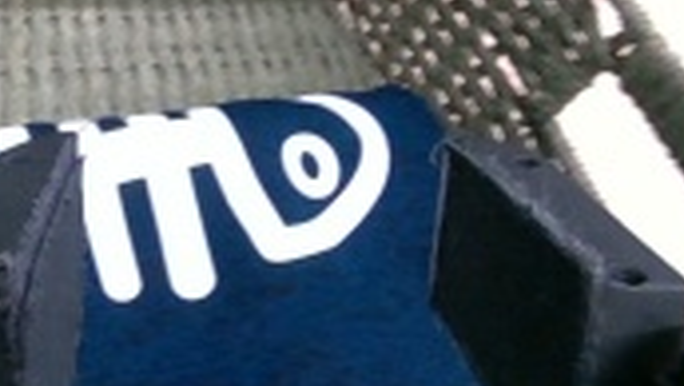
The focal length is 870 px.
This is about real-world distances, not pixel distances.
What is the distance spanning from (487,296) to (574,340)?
18 millimetres

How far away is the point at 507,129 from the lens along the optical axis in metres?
0.31

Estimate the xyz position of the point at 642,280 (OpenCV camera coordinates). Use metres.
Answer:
(0.025, 0.007, 0.080)

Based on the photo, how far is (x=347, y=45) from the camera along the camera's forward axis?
0.38 meters

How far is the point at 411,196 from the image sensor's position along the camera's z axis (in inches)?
11.11

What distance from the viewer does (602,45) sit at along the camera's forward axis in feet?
0.88

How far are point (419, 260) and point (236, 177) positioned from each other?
0.06m

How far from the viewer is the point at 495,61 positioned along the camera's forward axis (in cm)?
30.8

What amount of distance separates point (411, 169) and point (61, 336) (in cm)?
20.6

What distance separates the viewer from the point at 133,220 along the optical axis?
0.743 feet

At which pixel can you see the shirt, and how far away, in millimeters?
(240, 368), 219 millimeters

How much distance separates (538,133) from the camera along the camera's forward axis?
0.977 feet

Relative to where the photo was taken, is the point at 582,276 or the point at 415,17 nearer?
the point at 582,276

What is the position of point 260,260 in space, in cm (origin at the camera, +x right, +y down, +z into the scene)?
(-2.3, 1.8, 23.3)

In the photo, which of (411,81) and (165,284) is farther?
(411,81)

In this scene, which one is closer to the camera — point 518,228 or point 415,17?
point 518,228

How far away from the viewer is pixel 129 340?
211 millimetres

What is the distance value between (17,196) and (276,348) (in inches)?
5.70
